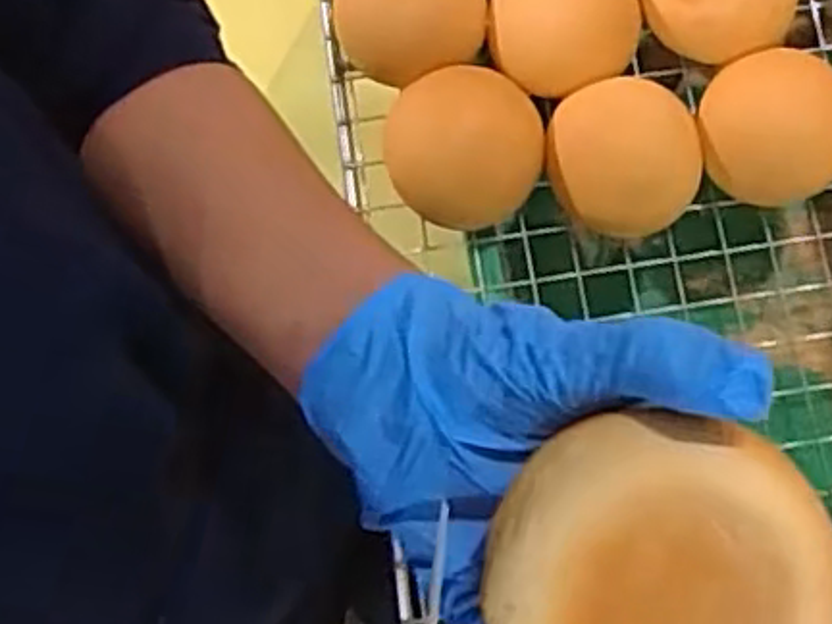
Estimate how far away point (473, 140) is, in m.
0.56
